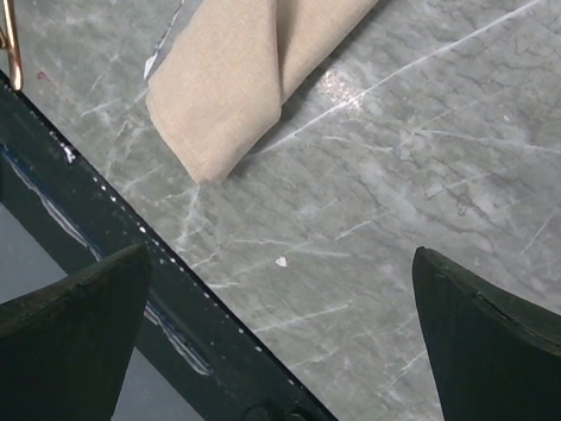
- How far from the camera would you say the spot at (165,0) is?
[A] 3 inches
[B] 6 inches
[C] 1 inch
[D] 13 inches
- D
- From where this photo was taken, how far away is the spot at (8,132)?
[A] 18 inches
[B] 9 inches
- A
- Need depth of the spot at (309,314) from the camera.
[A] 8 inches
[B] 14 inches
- B
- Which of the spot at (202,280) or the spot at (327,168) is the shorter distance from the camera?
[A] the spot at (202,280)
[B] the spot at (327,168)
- B
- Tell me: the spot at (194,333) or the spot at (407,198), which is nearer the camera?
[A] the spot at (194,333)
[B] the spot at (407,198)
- B
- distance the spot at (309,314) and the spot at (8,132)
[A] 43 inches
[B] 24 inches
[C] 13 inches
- C
